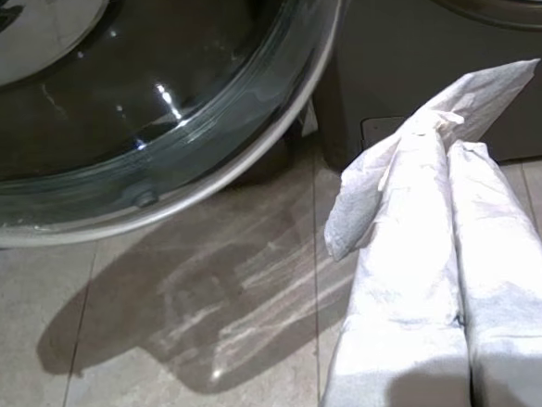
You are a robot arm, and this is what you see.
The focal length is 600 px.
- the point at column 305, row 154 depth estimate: 40.2 inches
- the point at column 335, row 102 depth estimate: 32.3 inches
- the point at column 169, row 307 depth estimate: 36.3 inches
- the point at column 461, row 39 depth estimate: 27.9 inches
